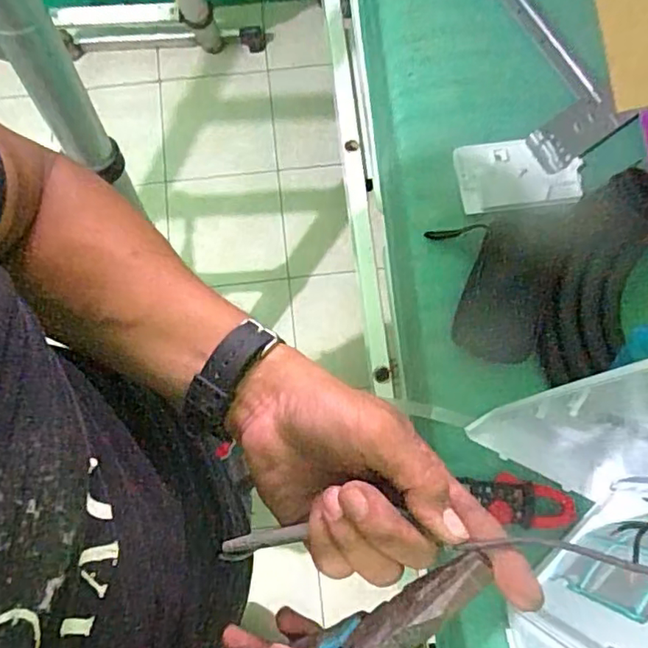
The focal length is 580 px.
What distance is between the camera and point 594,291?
29.68 inches

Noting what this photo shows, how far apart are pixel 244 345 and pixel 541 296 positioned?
55.4 centimetres

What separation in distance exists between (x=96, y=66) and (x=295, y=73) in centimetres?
56.3

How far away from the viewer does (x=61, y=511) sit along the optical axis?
230 mm

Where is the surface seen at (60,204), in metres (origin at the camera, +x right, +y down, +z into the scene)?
(-0.163, -0.074, 0.360)

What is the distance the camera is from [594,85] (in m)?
0.825

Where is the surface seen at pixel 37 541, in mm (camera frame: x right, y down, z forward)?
(-107, 81, 218)

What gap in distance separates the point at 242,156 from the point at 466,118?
0.840m

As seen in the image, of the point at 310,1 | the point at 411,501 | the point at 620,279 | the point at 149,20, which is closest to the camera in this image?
the point at 411,501

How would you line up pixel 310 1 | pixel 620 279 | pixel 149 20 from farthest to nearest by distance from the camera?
pixel 310 1 → pixel 149 20 → pixel 620 279

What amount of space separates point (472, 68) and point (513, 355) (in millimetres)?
399

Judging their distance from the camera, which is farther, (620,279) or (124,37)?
(124,37)

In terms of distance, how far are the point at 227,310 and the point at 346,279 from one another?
1100 mm

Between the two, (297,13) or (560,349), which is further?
(297,13)

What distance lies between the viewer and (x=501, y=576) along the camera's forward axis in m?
0.266

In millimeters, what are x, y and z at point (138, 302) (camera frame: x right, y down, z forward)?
(-109, -13, 341)

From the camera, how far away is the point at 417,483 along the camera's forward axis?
0.898 ft

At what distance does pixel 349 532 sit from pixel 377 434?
47mm

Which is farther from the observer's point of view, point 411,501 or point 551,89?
point 551,89

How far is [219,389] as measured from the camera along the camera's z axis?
319mm

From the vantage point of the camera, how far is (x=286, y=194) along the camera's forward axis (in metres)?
1.508

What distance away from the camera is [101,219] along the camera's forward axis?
366mm

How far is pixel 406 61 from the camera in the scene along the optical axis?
2.657 ft
